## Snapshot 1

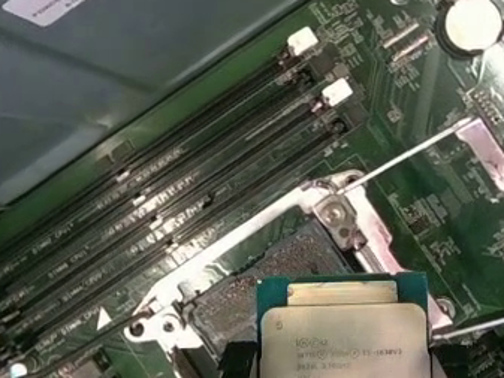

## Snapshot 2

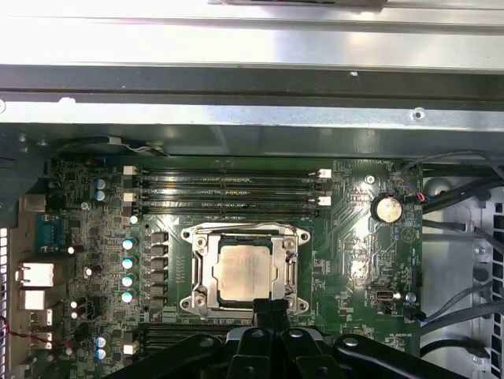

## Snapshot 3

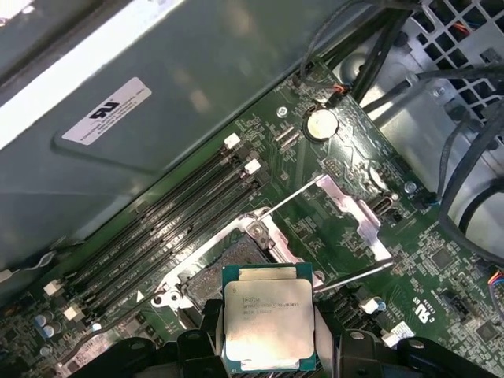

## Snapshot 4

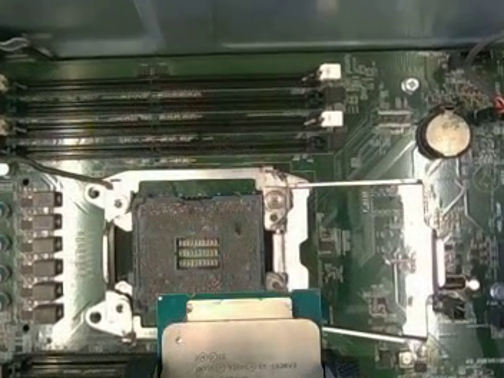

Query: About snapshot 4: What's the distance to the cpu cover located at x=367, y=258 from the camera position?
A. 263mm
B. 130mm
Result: A
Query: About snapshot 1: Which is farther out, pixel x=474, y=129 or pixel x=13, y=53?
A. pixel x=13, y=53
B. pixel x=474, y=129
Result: B
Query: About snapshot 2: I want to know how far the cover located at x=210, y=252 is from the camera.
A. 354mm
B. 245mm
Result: B
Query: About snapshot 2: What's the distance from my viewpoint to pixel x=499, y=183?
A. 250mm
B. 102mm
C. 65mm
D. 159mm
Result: A
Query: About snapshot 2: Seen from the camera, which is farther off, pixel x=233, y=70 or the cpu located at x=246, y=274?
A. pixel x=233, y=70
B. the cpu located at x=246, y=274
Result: B
